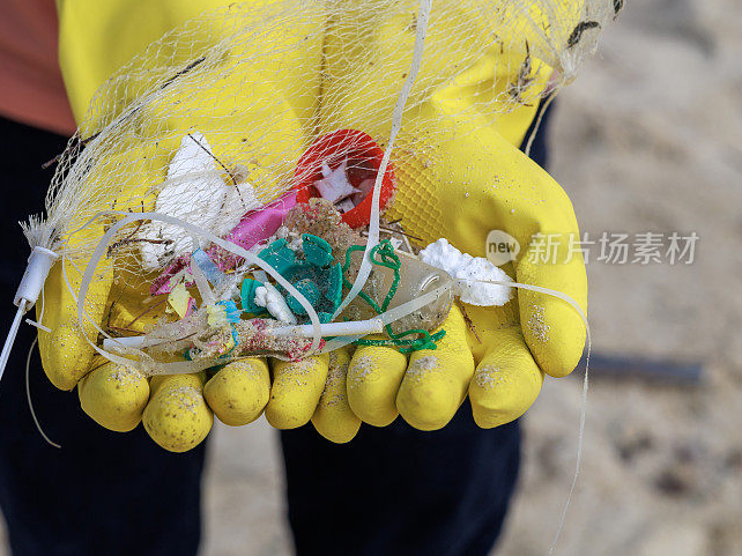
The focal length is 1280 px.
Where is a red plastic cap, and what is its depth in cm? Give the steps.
Position in the image: (356, 170)
Edge pixels: (305, 150), (393, 192)
Apparent span = √((393 - 305)² + (192 - 150)²) = 98 px
Actual span ≈ 3.7 cm
Distance from the camera = focal length · actual span / apparent span = 1280 · 3.7 / 98 = 48.3 cm
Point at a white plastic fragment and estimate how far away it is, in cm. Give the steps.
Position in the image: (193, 201)
Edge pixels: (147, 267), (219, 164)
Apparent span = √((219 - 147)² + (267 - 164)²) = 126 px
Actual span ≈ 4.7 cm
Distance from the camera = focal length · actual span / apparent span = 1280 · 4.7 / 126 = 47.7 cm
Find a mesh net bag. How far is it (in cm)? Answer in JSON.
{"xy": [299, 125], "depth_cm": 50.3}
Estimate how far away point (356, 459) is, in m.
0.581
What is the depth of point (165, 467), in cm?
57.3
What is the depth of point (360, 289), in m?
0.455
